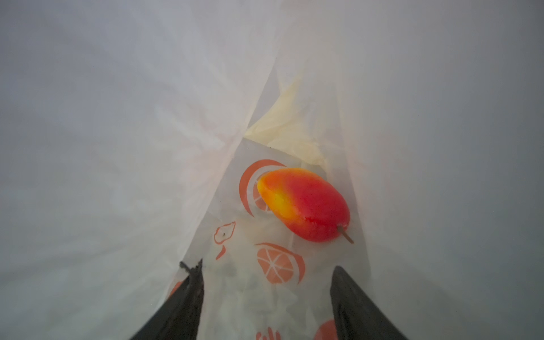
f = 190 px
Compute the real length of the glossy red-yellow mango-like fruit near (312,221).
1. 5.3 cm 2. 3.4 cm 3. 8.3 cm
3
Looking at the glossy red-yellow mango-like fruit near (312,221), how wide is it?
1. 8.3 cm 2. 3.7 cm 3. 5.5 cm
3
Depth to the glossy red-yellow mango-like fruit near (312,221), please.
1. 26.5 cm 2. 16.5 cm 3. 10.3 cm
2
